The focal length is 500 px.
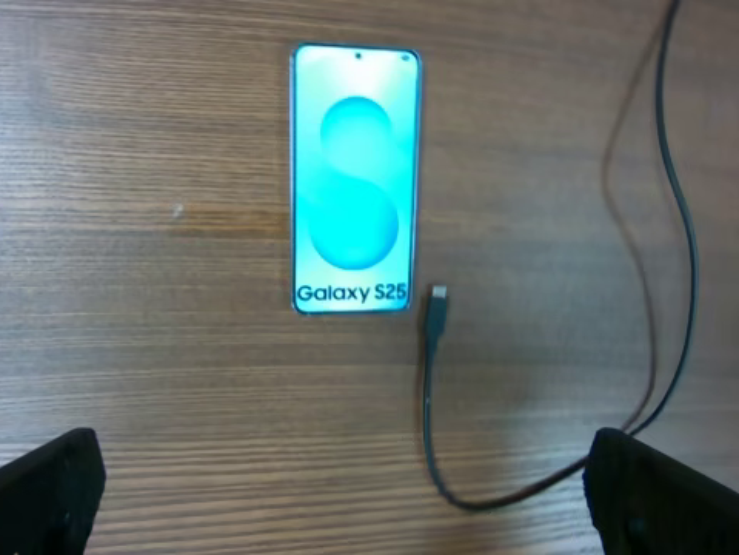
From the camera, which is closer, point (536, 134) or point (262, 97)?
point (262, 97)

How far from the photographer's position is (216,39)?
255 millimetres

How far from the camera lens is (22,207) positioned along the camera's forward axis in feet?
0.813

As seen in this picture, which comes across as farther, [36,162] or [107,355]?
[107,355]

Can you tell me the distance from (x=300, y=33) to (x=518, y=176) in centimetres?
15.1

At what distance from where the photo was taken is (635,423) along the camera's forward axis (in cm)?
36.6

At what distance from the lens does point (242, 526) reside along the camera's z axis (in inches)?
12.18

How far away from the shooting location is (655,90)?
1.048ft

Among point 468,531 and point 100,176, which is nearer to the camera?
point 100,176

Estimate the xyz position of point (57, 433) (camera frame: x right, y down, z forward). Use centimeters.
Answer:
(-17.6, 8.8, 27.2)

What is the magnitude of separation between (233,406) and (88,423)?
0.081 m

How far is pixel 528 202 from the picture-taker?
313 mm

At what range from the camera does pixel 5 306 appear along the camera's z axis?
0.254m

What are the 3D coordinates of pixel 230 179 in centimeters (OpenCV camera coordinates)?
(-7.6, -5.3, 26.9)

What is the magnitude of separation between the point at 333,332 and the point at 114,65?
184 mm

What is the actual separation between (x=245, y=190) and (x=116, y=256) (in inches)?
3.07

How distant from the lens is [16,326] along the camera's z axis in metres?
0.257

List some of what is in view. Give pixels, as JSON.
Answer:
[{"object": "black cable", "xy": [428, 440]}]
